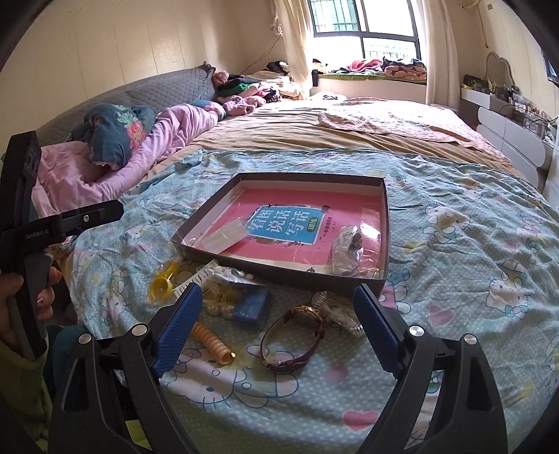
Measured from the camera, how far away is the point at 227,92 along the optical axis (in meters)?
1.841

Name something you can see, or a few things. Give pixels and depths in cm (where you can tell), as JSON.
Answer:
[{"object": "orange spiral tie", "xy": [211, 344]}, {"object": "bag", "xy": [162, 283], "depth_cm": 26.6}, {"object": "brown-strap watch", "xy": [297, 334], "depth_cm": 20.2}, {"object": "Hello Kitty sheet", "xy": [472, 262]}, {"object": "shallow dark box", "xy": [384, 224]}, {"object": "blue pouch", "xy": [252, 307], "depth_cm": 21.3}]

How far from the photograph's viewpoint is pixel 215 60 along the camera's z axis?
193.7cm

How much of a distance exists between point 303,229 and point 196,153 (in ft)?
1.999

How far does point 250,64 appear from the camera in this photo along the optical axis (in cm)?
228.5

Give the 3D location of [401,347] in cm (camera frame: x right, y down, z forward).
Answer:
(4.8, 4.5, 6.3)

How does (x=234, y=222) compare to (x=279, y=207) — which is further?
(x=279, y=207)

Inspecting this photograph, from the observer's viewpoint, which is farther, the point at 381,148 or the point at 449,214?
the point at 381,148

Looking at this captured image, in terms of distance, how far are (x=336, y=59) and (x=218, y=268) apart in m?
3.421

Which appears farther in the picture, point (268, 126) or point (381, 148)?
point (268, 126)

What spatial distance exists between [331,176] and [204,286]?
288mm

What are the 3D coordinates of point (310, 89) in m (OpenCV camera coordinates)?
(0.392, -1.678, 2.150)

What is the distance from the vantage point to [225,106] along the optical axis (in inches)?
59.33

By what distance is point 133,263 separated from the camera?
1.044 ft

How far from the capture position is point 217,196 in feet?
1.320

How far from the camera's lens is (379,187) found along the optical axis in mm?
350

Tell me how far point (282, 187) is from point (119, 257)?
1.239 ft

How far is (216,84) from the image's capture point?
183.4 centimetres
